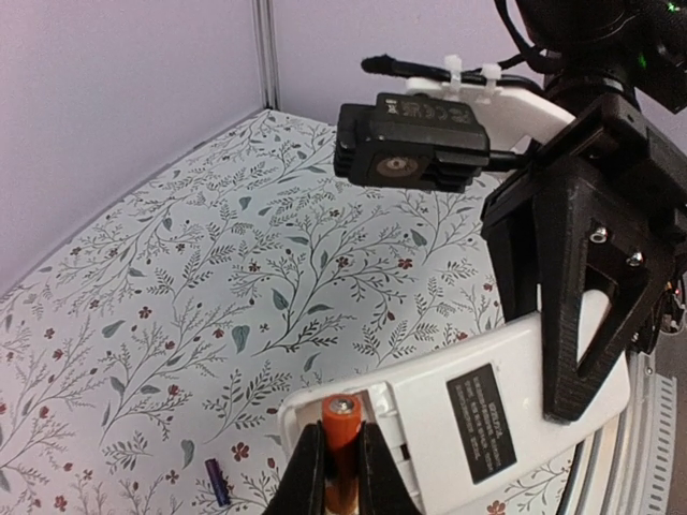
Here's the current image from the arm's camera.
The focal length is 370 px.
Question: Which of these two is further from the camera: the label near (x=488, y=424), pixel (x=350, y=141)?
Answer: pixel (x=350, y=141)

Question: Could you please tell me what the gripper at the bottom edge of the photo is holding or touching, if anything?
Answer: It is holding an orange cylinder that looks like a battery.

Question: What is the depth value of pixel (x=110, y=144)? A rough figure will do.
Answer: about 51cm

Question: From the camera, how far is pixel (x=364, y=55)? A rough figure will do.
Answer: about 62cm

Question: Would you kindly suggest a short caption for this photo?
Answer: Two robot grippers inserting a battery

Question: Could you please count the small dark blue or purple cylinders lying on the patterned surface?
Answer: Just one.

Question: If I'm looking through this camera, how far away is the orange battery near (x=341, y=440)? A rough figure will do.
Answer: about 8cm

